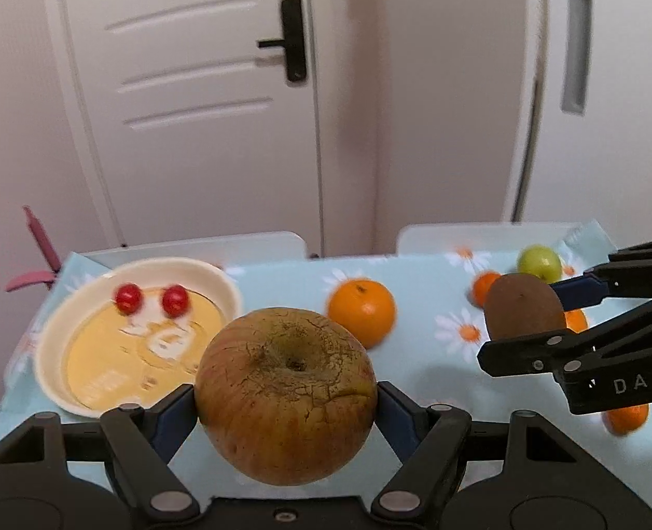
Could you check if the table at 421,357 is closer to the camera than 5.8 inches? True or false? False.
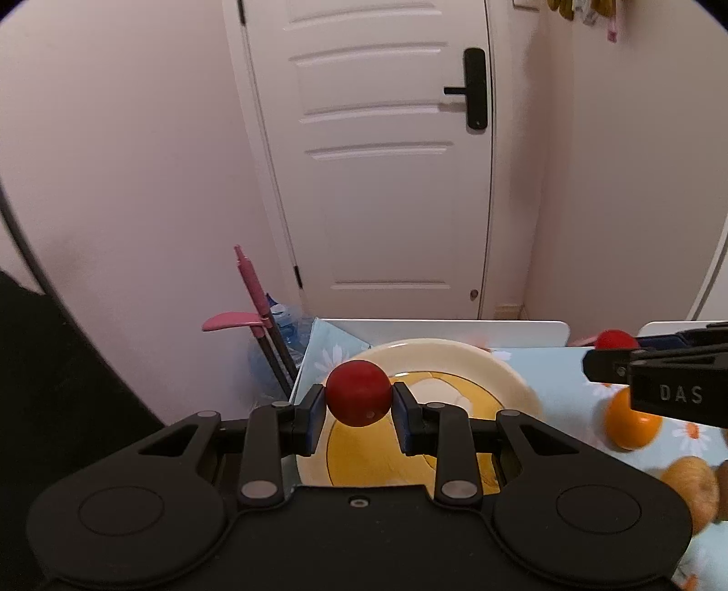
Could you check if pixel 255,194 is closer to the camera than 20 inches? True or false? False.
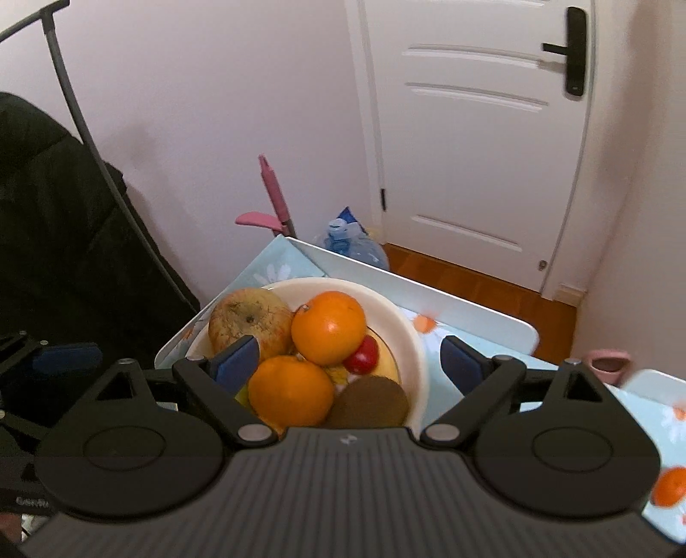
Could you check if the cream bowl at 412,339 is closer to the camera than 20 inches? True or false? True.
